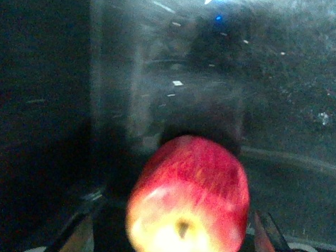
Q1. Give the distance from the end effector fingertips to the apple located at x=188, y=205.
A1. It measures 33mm.

